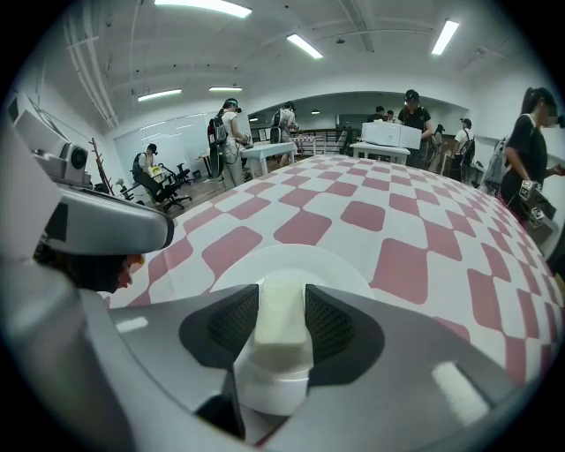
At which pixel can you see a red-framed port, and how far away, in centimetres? I don't see a red-framed port.
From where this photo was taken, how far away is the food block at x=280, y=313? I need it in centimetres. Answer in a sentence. Its depth is about 8.7 centimeters.
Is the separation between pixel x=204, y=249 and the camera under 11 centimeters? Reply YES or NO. NO
